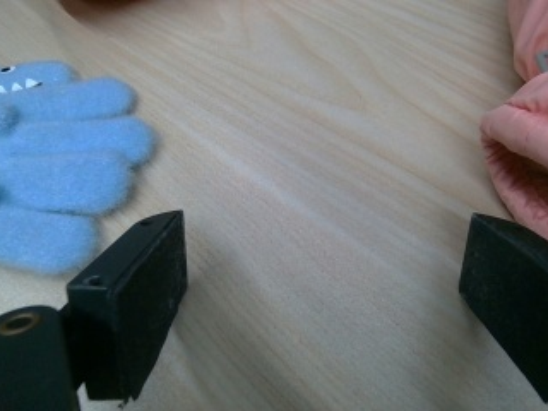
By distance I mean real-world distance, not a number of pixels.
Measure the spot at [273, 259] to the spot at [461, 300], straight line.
0.053 meters.
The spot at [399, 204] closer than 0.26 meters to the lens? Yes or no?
Yes.
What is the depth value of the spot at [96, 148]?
0.122 meters.
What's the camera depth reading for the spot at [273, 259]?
0.107 meters.
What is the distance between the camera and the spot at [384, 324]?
0.097 meters.
